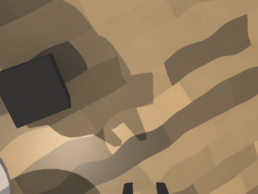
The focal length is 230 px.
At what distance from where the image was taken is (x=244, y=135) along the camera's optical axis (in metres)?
0.21

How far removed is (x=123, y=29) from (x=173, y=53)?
0.04 m

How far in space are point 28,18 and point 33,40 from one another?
0.01 metres

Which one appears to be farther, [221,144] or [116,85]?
[221,144]

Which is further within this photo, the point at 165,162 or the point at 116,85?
the point at 165,162

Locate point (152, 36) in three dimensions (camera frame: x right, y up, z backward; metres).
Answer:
(0.017, 0.043, -0.168)

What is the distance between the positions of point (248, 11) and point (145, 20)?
0.278ft

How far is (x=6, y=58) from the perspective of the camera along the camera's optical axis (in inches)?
5.80

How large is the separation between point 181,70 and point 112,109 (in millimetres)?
61

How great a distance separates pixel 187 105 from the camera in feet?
0.61

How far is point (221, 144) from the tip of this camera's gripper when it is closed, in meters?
0.09

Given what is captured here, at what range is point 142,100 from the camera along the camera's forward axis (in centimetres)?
17.7

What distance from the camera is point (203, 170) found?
20.6cm

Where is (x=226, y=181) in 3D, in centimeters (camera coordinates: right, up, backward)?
(8.9, -7.8, -21.5)

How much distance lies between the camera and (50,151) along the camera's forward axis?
16.7cm

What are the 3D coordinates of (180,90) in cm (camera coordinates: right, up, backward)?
(4.0, 0.5, -18.3)

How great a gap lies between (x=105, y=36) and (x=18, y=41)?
0.181 feet

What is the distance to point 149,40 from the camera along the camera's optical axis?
0.552 feet

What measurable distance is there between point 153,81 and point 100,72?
0.132 feet

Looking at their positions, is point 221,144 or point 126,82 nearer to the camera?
point 126,82

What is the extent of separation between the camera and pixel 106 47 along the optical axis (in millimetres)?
161

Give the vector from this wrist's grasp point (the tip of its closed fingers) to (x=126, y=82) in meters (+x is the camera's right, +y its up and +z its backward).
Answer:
(-0.012, 0.067, -0.020)

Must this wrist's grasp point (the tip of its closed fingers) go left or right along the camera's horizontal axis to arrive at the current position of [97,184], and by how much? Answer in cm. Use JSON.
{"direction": "left", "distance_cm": 3.5}

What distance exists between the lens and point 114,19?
15.9 centimetres
